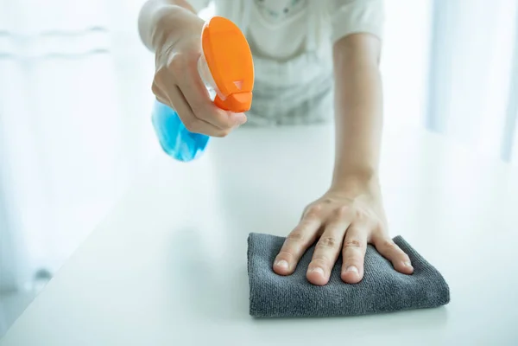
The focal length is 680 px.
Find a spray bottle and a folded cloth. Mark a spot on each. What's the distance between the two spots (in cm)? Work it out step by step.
Spray bottle: pixel (219, 86), depth ≈ 80.5 cm
Folded cloth: pixel (336, 291), depth ≈ 78.9 cm
Gap across the image ≈ 27.4 cm
Depth gap = 80.5 - 78.9 = 1.6 cm
Distance = √(gap across the image² + depth gap²) = √(27.4² + 1.6²) = 27.4 cm
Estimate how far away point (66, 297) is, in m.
0.829
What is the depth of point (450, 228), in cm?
96.0
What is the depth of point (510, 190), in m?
1.081
